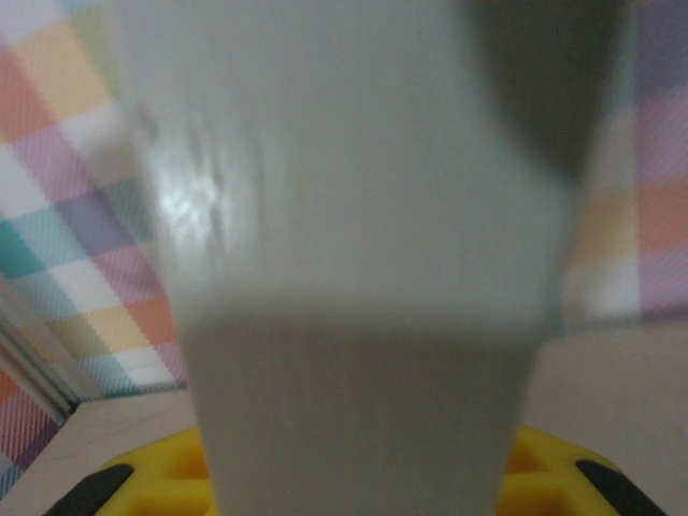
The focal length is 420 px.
### Is the point at (131, 439) farther from the camera than the point at (101, 17)? Reply YES or NO.
YES

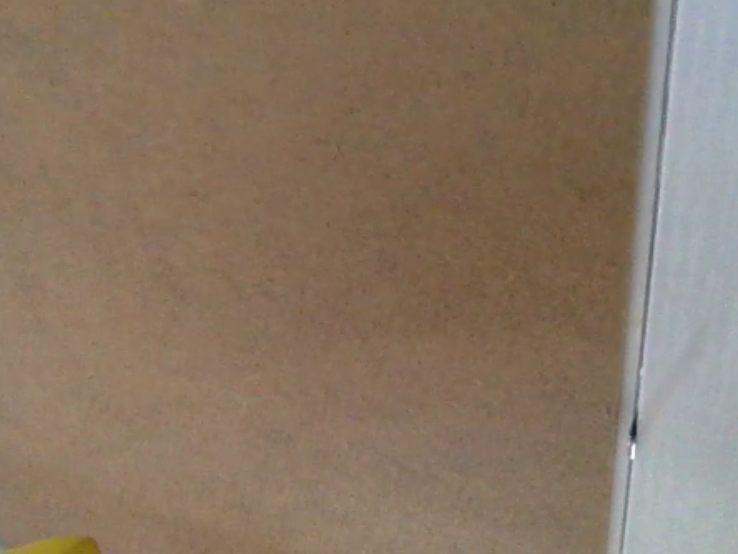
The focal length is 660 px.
### Is the point at (730, 35) farther from the camera than the point at (191, 253)? Reply YES or NO.
NO

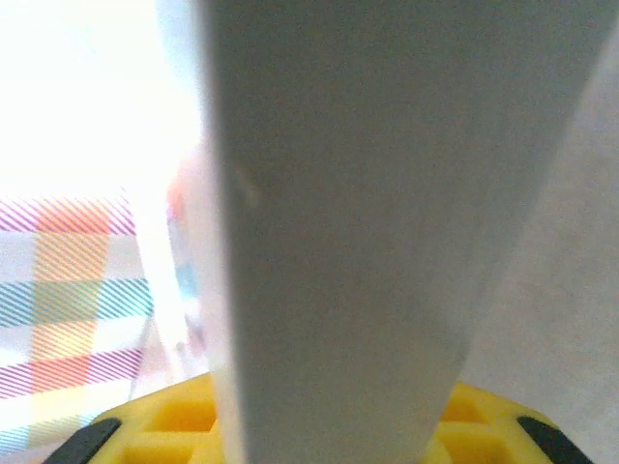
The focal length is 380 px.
### Is the point at (42, 407) farther from the camera than the point at (512, 338)? Reply YES or NO.
YES

